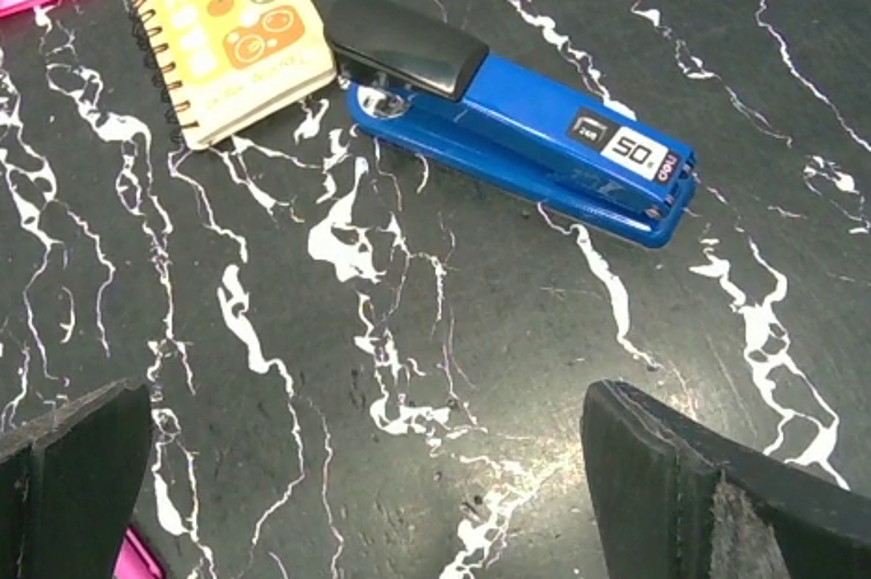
Lateral shift needed to align the end effector with the notebook, in centimeters? Roughly is fine. Reply in plain English.

It comes to 7 centimeters to the left.

Along the gripper's pointing direction, how far is the fingertip plane from the notebook, in centimeters? Roughly is fine. Reply in plain English.

25 centimeters along the approach axis.

Follow the gripper's pointing line: does it get within 2.2 centimeters of the blue stapler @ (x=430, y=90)?

No

Which way should I jog the tool to line it up with the purple cap, left or right? Reply in plain English.

Confirmed: left.

